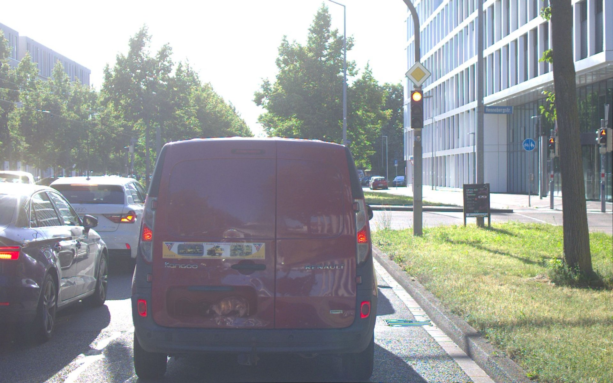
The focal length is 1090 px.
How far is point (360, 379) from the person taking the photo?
25.6ft

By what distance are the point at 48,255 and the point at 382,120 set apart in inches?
2336

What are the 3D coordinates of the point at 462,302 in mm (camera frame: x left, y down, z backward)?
(-1724, 1247, -11929)

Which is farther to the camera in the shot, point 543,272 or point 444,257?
point 444,257

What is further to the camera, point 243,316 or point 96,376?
point 96,376

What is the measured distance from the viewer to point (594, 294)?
12904 mm

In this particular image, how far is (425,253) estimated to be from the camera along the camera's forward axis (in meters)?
18.4

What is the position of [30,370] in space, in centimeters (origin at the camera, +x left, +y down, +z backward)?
(214, 142, -854)

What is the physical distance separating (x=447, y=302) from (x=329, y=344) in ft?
16.3

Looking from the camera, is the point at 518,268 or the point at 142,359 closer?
the point at 142,359

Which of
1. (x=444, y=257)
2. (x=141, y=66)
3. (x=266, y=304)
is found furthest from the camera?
(x=141, y=66)

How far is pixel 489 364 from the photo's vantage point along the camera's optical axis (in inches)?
344

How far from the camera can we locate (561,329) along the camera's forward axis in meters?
9.77

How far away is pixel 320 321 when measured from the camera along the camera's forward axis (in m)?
7.48

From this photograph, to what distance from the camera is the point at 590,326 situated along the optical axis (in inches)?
396

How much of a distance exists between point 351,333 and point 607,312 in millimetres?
4728

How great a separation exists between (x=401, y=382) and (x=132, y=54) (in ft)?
207

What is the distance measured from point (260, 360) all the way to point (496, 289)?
616 cm

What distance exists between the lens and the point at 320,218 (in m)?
7.51

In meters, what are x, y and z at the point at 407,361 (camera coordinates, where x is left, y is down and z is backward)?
(-0.87, 1.46, -9.22)

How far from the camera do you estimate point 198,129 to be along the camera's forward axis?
77149mm

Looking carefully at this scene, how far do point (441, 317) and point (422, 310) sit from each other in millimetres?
990

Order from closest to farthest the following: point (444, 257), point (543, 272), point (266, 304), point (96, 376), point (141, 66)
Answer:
point (266, 304) < point (96, 376) < point (543, 272) < point (444, 257) < point (141, 66)
